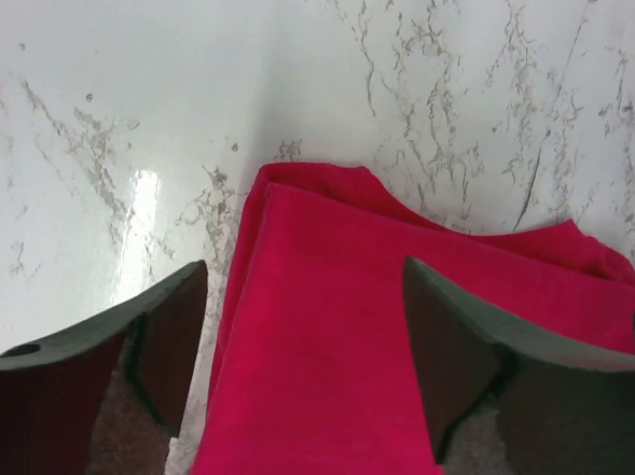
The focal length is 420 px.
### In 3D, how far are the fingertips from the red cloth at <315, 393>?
Approximately 133 millimeters.

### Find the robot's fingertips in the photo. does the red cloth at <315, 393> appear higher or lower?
Lower.

